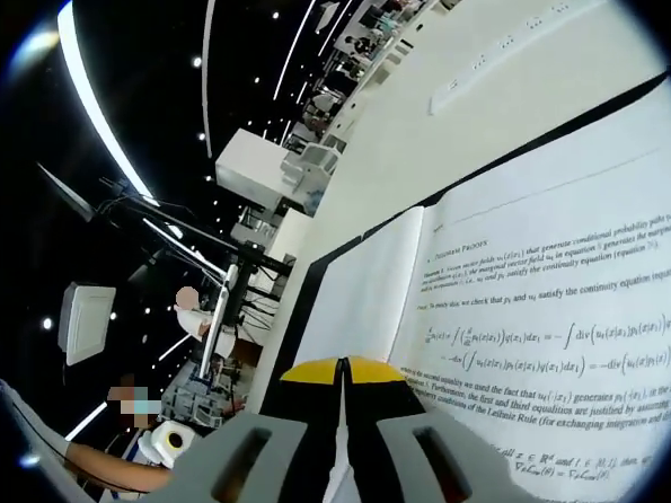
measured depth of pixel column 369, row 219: 25 cm
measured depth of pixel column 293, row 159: 354 cm
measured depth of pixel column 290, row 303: 43 cm
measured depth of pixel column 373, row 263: 17 cm
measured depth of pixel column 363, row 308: 16 cm
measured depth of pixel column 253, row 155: 413 cm
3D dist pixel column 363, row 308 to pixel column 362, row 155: 34 cm
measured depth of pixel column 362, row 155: 42 cm
